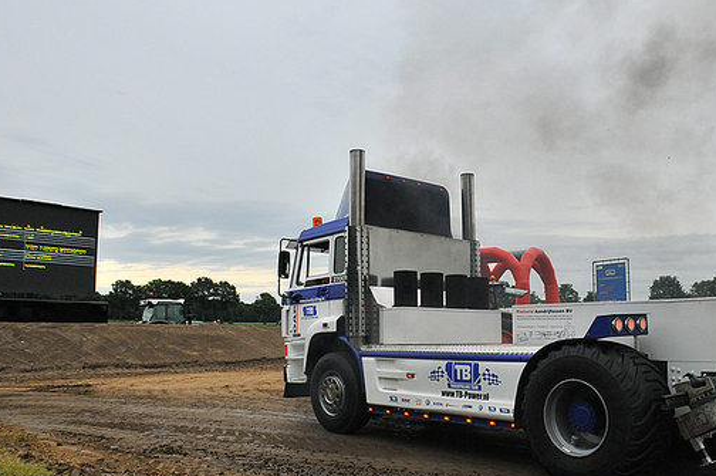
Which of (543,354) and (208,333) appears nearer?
(543,354)

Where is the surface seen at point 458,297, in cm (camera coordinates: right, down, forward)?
(147, 88, 903)

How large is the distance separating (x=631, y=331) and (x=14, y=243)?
24.9m

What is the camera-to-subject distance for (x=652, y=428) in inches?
199

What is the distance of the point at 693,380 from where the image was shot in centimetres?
517

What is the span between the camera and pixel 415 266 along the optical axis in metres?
9.27

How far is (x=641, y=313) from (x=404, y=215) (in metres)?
4.64

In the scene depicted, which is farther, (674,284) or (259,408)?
(674,284)

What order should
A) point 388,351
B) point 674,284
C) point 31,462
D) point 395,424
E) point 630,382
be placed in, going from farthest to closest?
1. point 674,284
2. point 395,424
3. point 388,351
4. point 31,462
5. point 630,382

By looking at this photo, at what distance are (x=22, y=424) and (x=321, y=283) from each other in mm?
4797

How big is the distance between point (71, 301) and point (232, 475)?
23.2m

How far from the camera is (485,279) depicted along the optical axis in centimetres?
919

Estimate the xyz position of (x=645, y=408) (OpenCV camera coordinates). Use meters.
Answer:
(2.37, 1.41, 5.03)

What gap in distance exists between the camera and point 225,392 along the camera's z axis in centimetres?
1358

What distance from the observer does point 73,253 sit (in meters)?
26.3

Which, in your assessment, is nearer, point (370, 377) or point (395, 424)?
point (370, 377)

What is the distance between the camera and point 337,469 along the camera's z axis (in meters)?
6.31

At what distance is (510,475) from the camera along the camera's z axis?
6.07m

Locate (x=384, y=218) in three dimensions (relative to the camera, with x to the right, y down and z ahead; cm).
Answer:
(40, -30, 942)

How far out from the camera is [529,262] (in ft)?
53.1

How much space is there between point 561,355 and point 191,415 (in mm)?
6574

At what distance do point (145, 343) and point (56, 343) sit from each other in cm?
355

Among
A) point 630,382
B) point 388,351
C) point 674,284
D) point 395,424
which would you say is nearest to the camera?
point 630,382
